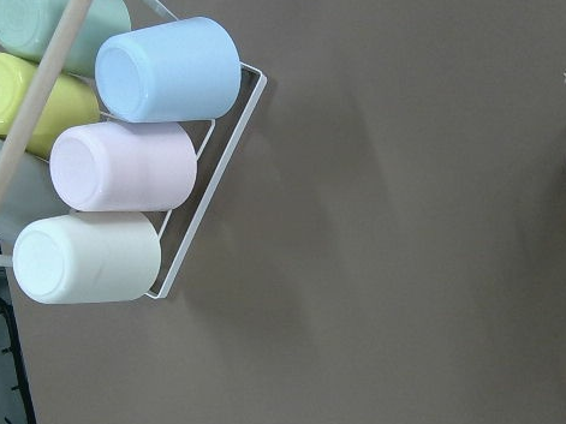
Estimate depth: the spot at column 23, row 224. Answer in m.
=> Its depth is about 0.437 m.
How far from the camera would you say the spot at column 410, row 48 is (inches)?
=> Looks like 19.1 in.
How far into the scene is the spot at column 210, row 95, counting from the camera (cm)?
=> Depth: 41.3 cm.
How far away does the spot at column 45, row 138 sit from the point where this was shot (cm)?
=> It's about 43.8 cm away.
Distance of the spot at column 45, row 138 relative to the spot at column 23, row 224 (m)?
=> approx 0.069 m
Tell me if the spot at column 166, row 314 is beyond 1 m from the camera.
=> no
